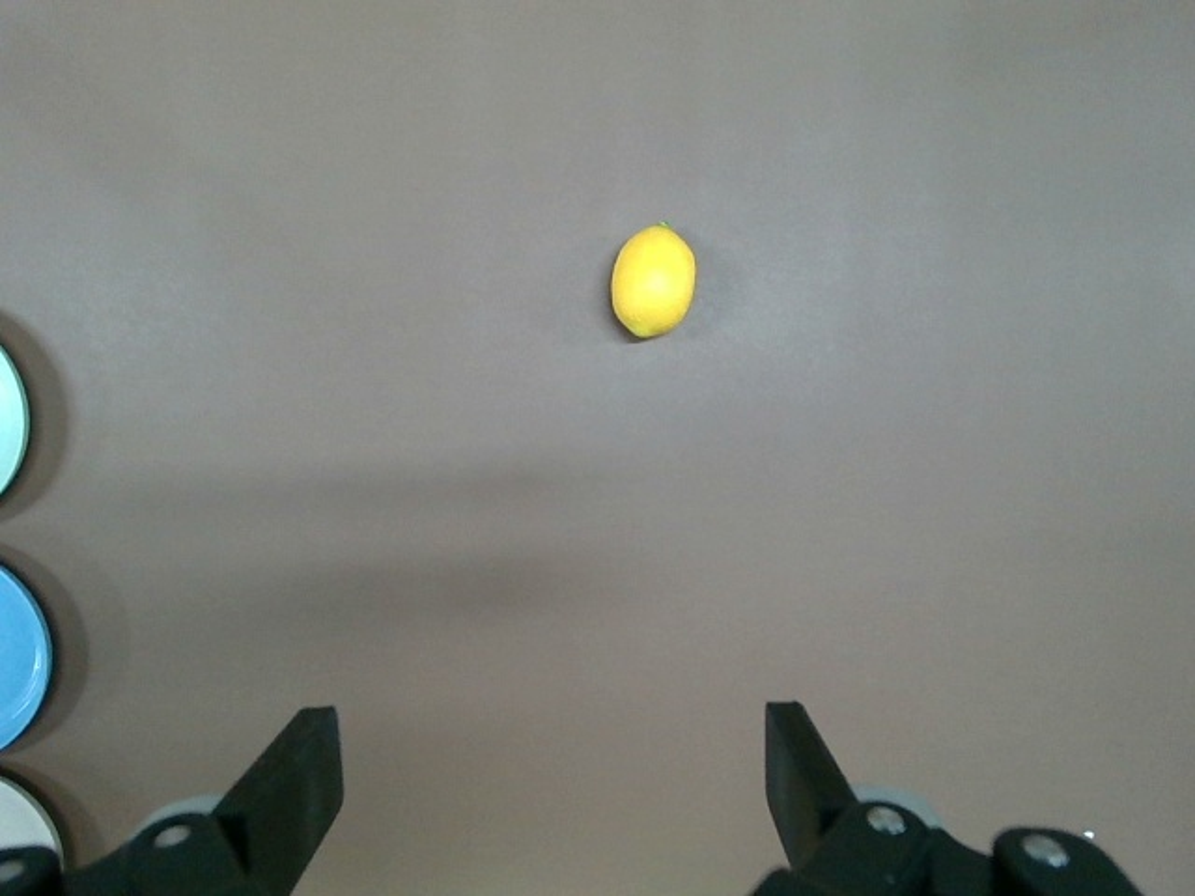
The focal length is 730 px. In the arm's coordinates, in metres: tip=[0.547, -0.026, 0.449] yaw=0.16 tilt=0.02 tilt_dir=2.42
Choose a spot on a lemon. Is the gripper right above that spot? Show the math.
Lemon: at (654, 280)
Where the gripper would land: (592, 470)
Gap right in the picture ≈ 0.048 m
Gap up in the picture ≈ 0.148 m
Picture right, in the arm's axes = (cos(yaw), sin(yaw)) = (cos(0.16), sin(0.16)) = (0.987, 0.159)
Picture up, in the arm's axes = (-sin(yaw), cos(yaw)) = (-0.159, 0.987)
Move = gap right × picture right + gap up × picture up = 0.048 × (0.987, 0.159) + 0.148 × (-0.159, 0.987) = (0.024, 0.154) m
New position = tip + move = (0.547, -0.026) + (0.024, 0.154) = (0.571, 0.128) m
Length of the move = √(0.024² + 0.154²) = 0.156 m
Lined up (within 0.02 m)? 0.156 ≥ 0.02, so no
